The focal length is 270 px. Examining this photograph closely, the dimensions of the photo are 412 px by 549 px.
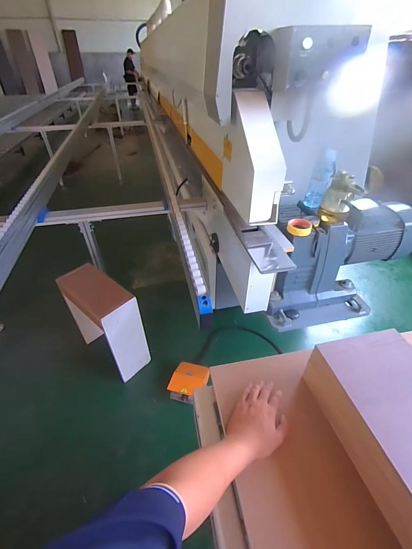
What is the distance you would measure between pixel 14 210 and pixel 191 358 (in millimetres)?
1234

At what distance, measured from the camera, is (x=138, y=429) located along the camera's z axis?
1.456m

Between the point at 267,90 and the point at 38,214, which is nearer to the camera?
the point at 267,90

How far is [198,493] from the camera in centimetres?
34.9

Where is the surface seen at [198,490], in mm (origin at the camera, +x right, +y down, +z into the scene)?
(-10, 281, 352)

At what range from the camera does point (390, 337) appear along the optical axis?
58.5 centimetres

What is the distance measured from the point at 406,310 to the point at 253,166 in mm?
1867

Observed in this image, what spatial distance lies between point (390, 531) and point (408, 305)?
206.4 centimetres

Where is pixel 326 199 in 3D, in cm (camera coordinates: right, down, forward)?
(47.8, -29.8, 107.3)

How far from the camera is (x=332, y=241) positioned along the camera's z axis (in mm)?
1140

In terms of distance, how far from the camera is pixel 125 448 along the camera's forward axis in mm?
1428

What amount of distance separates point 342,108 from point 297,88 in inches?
19.50

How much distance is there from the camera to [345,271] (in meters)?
2.356

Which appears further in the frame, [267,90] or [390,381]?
[267,90]

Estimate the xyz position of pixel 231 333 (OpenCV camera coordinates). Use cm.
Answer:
(16.9, 40.0, 183.0)

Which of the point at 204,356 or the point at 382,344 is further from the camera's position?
the point at 204,356

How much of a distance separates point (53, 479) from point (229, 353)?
1137mm

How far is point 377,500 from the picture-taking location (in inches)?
17.75

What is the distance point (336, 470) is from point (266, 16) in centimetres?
121.1

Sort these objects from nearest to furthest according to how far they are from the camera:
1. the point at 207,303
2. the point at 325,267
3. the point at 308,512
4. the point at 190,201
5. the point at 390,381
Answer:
the point at 308,512
the point at 390,381
the point at 207,303
the point at 325,267
the point at 190,201

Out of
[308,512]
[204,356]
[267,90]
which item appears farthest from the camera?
[204,356]

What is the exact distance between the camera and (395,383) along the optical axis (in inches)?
19.81

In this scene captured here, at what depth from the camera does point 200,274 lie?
0.868 metres
